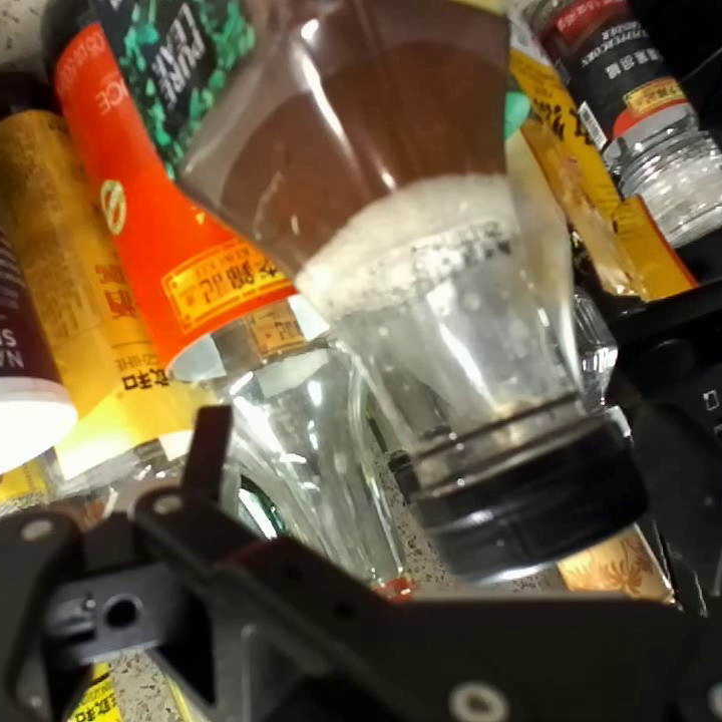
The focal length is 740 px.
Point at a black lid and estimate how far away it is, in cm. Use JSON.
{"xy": [544, 509], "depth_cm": 12.1}
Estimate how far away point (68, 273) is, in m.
0.249
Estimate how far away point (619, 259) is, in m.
0.240
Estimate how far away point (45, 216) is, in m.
0.255
